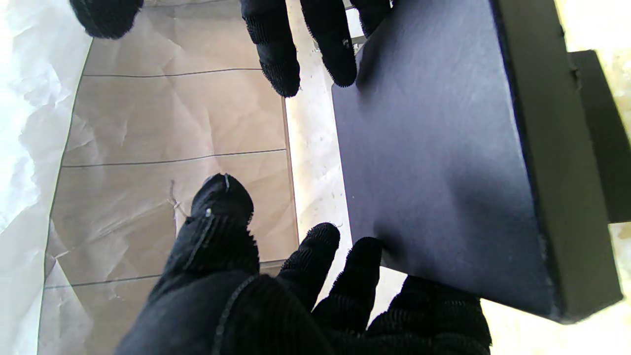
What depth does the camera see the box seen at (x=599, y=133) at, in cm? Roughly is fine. The depth is 21 cm.
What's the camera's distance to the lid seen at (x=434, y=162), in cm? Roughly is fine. Somewhere near 12 cm.
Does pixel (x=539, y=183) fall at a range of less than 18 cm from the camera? Yes.
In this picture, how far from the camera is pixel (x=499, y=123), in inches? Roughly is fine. Roughly 4 in.
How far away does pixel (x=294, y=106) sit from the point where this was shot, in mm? It's roughly 638 mm from the lens.
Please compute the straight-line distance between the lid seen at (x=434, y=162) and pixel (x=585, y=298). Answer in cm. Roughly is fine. It comes to 7 cm.
